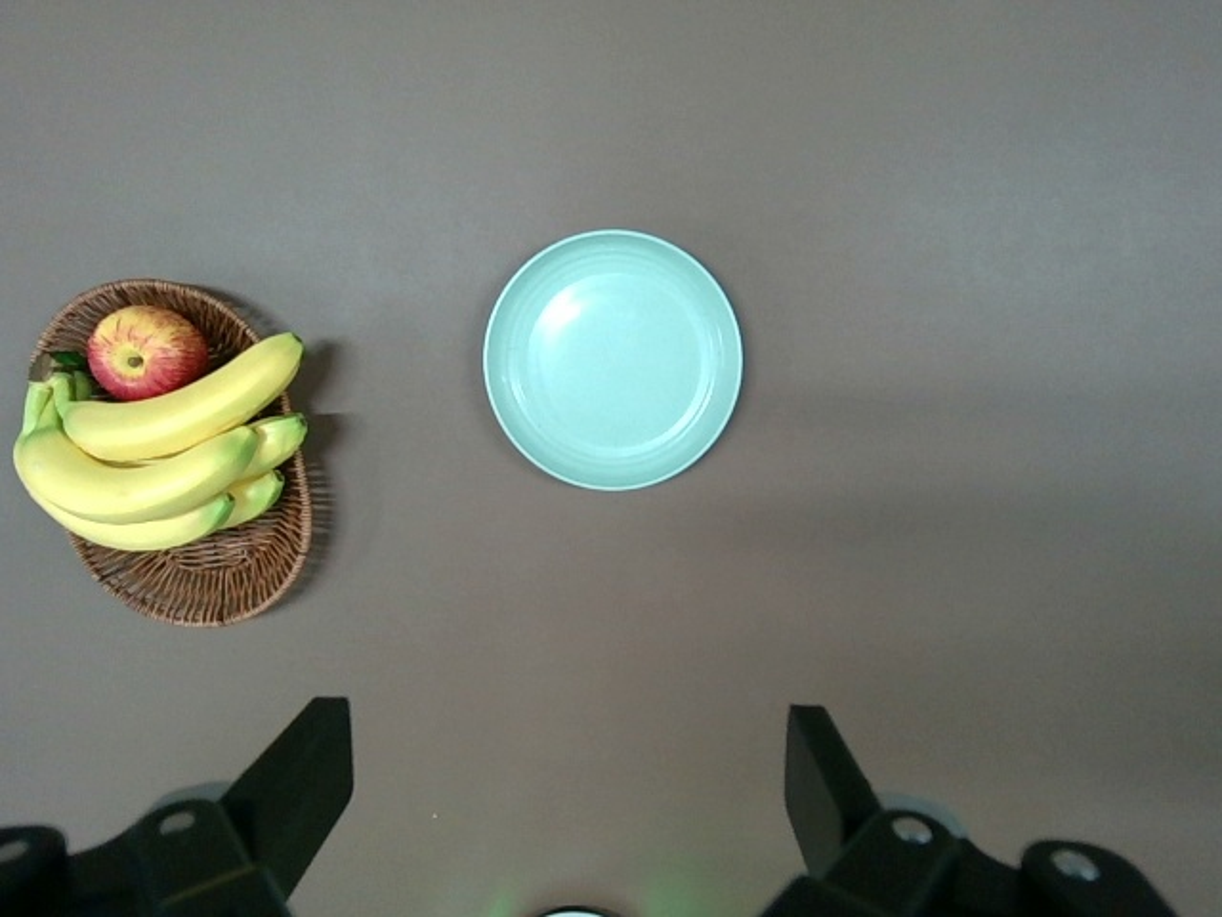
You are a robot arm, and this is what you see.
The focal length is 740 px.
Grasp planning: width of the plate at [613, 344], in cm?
19.9 cm
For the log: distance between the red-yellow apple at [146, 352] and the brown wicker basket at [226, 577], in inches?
7.9 in
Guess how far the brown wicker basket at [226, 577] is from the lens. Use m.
0.621 m
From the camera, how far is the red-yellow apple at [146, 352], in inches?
20.7 in
